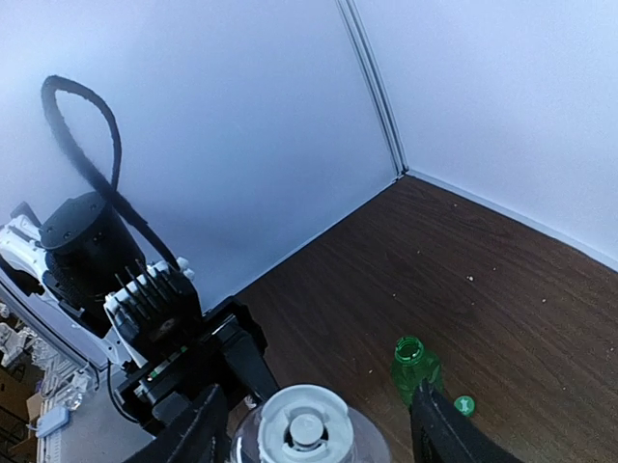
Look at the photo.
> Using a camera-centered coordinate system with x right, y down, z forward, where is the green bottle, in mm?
(109, 144, 319)
